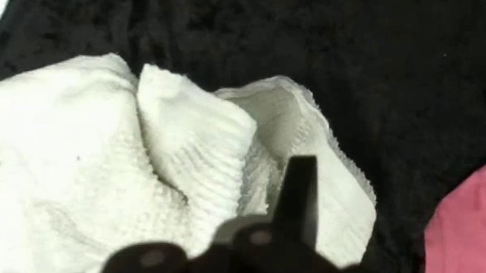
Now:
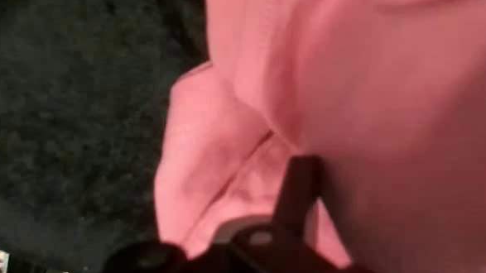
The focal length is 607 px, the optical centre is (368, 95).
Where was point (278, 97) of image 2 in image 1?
out of view
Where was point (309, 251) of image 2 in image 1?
on the gripper
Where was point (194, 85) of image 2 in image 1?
out of view
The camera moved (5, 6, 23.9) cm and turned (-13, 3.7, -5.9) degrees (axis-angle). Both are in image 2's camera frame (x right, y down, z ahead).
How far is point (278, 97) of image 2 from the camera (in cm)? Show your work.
In image 1: out of view, so can't triangulate
Depth ≈ 16.5 cm
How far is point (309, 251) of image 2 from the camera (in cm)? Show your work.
In image 1: it moves with the camera, so can't triangulate
Depth ≈ 11.1 cm
